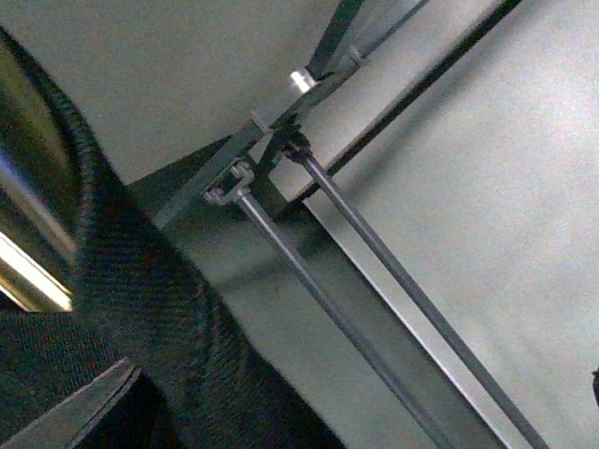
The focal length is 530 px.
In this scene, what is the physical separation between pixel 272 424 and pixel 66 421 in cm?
3.1

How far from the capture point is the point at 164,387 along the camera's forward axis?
0.257 feet

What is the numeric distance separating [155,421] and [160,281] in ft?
0.084

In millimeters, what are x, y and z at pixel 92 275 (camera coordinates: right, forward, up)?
(-29, 76, -7)

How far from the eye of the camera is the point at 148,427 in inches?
3.15

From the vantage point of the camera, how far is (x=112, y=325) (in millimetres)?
78

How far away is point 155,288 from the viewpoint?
0.256ft

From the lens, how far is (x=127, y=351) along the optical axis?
0.256 feet

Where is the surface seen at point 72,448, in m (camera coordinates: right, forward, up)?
(-0.030, 0.069, -0.029)

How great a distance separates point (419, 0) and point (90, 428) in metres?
0.800

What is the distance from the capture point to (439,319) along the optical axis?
0.912m

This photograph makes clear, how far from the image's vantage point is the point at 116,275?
0.251 feet

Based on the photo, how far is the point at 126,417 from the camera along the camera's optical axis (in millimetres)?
76

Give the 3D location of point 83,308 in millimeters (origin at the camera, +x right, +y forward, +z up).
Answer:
(-31, 78, -12)

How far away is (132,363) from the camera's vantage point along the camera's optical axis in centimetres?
7.8

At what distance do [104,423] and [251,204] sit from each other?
0.770 meters
